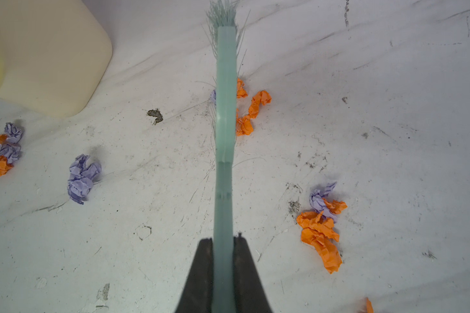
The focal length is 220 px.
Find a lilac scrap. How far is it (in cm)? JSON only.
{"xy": [81, 175], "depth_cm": 32.4}
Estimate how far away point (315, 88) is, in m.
0.342
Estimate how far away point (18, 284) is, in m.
0.320
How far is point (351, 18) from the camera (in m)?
0.370
